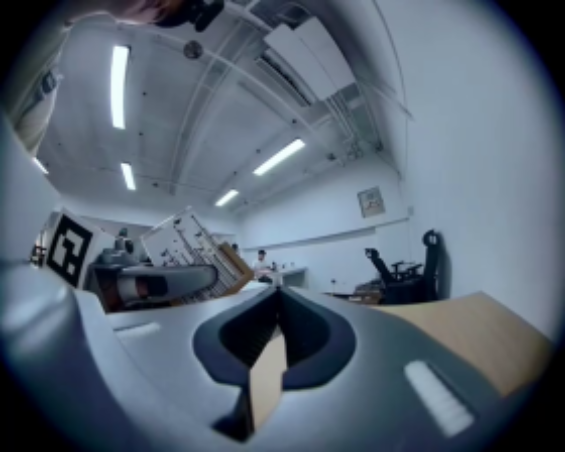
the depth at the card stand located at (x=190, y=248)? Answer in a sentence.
In camera coordinates, the card stand located at (x=190, y=248) has a depth of 0.15 m.

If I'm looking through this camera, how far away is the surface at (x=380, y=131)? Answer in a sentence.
Looking through the camera, the surface at (x=380, y=131) is about 1.71 m away.

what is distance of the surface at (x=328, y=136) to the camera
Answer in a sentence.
The surface at (x=328, y=136) has a depth from the camera of 2.22 m.

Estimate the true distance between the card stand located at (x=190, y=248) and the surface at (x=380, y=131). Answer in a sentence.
The actual distance between the card stand located at (x=190, y=248) and the surface at (x=380, y=131) is close to 2.93 m.

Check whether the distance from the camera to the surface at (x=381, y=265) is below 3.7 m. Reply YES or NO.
YES

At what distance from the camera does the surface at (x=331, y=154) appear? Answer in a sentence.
Measured from the camera, the surface at (x=331, y=154) is 2.30 m away.

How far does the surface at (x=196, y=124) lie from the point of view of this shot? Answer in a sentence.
The distance between the lens and the surface at (x=196, y=124) is 1.76 m.

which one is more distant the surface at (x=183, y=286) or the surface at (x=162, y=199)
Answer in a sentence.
Of the surface at (x=183, y=286) and the surface at (x=162, y=199), the more remote from the camera is the surface at (x=162, y=199).

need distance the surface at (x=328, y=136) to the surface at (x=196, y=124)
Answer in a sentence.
The vector from the surface at (x=328, y=136) to the surface at (x=196, y=124) has a length of 2.40 m.

